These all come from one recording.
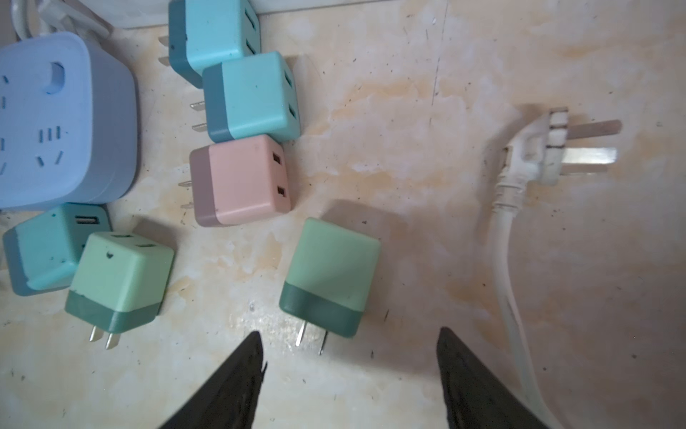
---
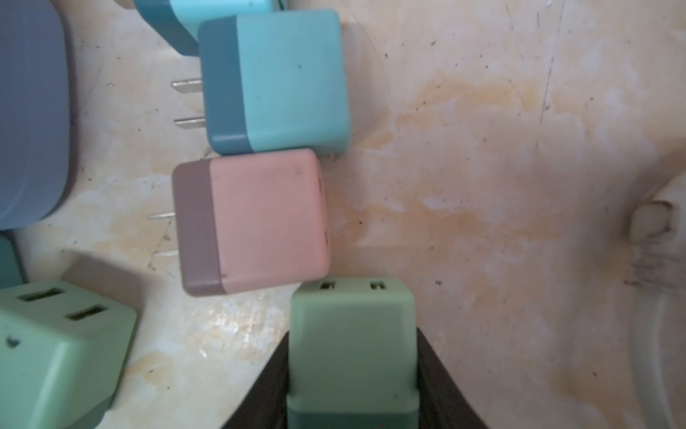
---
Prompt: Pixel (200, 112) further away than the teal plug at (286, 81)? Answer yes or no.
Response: yes

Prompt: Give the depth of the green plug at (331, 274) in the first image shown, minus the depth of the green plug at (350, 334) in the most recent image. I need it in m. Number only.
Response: 0.043

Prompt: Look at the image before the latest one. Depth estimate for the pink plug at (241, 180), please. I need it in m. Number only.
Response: 0.126

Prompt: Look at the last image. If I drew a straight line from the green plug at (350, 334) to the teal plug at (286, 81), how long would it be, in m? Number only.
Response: 0.076

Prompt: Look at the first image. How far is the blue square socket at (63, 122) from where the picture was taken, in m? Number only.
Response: 0.139

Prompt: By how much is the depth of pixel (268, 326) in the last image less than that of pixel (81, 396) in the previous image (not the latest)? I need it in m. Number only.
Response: 0.062

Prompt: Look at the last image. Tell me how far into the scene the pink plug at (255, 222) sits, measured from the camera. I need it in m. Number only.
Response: 0.075

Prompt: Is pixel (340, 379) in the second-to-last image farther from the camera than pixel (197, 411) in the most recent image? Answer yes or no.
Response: yes

